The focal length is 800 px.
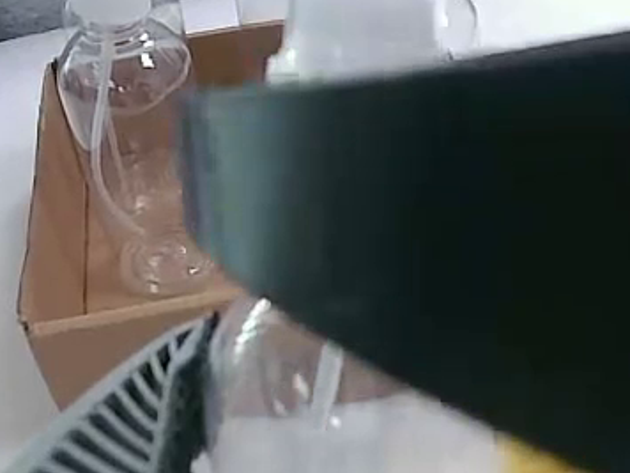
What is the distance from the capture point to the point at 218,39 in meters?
0.322

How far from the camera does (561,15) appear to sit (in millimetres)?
415

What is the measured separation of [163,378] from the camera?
10.9 centimetres

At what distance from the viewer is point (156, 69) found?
25.3 cm

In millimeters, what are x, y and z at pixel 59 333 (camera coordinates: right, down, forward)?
(-72, 27, 226)

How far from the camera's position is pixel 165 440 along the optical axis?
0.099m

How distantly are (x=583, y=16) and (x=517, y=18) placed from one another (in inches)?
1.28

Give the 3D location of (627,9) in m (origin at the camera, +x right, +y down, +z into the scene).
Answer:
(0.160, -0.116, 0.410)

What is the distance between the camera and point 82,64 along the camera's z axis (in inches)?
9.76

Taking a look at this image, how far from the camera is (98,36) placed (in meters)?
0.240

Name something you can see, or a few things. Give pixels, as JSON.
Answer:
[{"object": "broad dark bar", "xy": [583, 277]}]

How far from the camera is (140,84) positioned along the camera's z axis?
0.252 metres
